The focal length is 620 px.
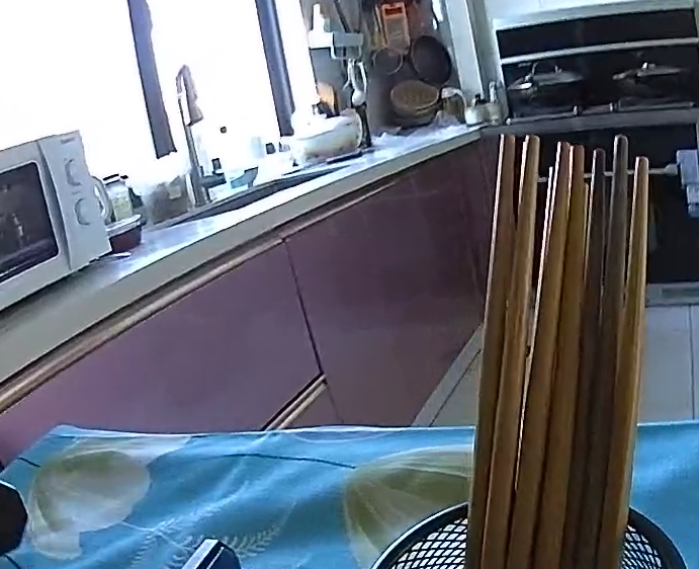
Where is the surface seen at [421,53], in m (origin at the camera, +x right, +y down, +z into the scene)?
(0.301, -1.125, 2.857)

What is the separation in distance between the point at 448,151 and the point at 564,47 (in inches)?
34.81

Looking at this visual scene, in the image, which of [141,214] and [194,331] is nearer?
[194,331]

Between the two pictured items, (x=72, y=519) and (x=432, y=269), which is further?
(x=432, y=269)

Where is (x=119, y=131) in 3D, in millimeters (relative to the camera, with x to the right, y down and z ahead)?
(-703, -468, 1748)

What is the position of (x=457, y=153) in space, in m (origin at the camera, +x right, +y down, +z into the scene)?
(0.387, -0.492, 2.258)

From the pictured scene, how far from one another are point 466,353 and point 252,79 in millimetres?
1367

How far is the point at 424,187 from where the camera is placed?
1966 mm

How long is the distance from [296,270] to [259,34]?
1.529 metres

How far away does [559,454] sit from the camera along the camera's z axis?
163 millimetres

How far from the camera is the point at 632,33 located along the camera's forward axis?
93.06 inches

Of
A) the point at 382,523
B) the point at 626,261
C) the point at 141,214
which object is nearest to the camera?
the point at 626,261

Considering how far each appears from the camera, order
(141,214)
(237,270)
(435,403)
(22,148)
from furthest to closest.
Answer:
(435,403)
(141,214)
(237,270)
(22,148)

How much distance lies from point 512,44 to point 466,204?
3.016 feet

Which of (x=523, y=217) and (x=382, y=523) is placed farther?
(x=382, y=523)

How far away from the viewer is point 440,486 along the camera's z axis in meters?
0.333

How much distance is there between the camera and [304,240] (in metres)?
1.333

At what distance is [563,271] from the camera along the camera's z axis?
0.179 m

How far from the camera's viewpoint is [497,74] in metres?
2.822

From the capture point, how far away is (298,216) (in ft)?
4.343

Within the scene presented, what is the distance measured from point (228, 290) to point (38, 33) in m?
1.038

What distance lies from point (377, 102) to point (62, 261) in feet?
6.662

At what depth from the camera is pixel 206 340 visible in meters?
1.033
